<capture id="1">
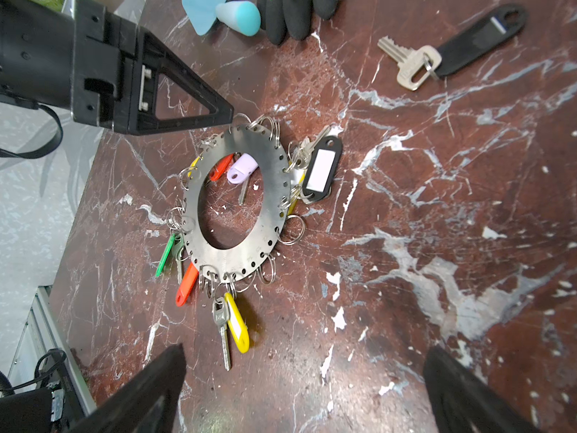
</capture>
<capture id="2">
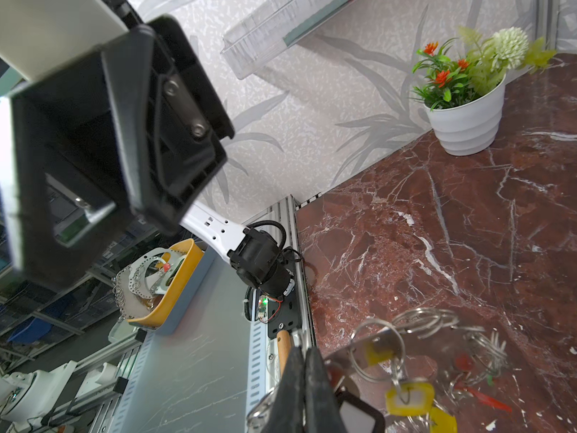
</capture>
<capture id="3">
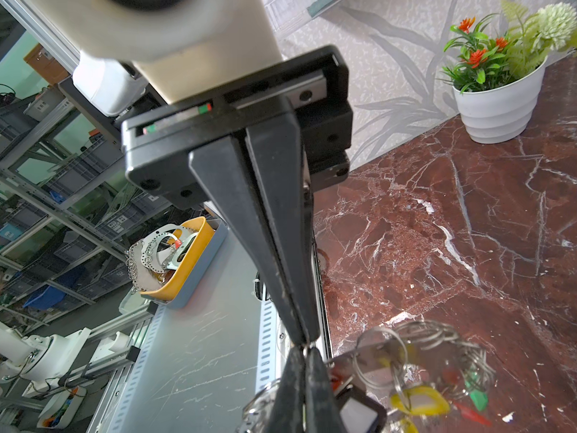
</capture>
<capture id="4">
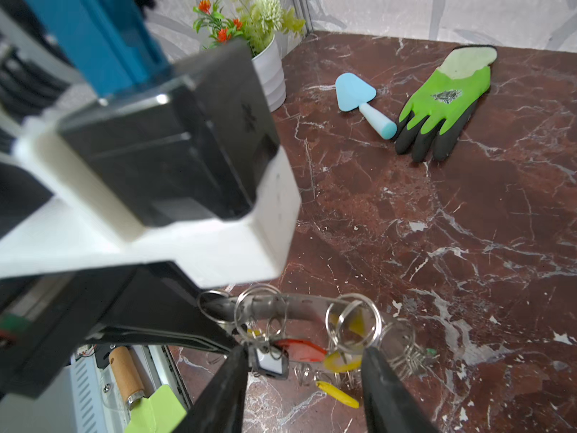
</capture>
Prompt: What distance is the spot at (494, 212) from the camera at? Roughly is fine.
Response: 11 inches

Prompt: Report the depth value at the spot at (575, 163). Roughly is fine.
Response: 11 inches

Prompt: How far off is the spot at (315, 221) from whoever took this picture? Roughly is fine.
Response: 14 inches

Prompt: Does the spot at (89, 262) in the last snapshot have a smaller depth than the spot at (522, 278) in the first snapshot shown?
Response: Yes

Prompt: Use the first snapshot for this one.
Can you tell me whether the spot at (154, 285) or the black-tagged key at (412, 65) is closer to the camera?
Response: The black-tagged key at (412, 65)

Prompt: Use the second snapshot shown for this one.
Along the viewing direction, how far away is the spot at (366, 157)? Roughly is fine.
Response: 28 inches

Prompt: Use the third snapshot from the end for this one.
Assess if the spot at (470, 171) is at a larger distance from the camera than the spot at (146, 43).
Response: Yes

